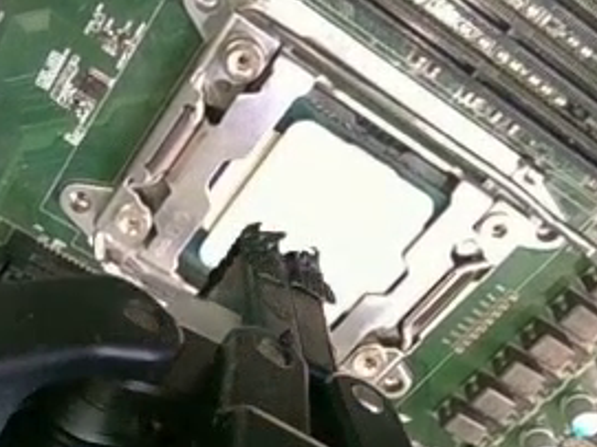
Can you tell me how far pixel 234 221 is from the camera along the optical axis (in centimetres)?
20.0

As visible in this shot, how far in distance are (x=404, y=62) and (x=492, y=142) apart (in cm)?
2.7

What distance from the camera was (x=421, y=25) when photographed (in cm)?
18.6

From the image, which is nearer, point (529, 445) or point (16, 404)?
point (16, 404)

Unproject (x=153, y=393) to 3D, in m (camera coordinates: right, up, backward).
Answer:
(-0.018, -0.021, -0.106)

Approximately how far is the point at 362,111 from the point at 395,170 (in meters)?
0.015

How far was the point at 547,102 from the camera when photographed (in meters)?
0.195

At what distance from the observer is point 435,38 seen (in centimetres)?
18.7

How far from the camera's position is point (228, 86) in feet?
0.620

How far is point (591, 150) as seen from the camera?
19.8 centimetres

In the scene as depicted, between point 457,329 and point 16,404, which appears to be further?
point 457,329

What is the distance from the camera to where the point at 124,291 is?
0.112 meters

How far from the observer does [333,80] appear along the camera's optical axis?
0.189 metres

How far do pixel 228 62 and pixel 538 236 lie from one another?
8.3 cm

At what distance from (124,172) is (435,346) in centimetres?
9.0

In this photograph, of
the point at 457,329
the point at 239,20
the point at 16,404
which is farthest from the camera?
the point at 457,329

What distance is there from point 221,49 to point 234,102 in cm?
1.1

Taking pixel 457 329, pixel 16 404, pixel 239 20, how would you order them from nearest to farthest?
pixel 16 404
pixel 239 20
pixel 457 329

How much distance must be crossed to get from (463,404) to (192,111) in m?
0.106

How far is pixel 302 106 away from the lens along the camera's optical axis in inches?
7.52

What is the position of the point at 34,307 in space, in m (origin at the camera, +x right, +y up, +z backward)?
(-0.030, -0.009, -0.098)

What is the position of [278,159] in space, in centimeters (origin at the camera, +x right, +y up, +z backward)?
(-0.5, 1.3, -19.3)
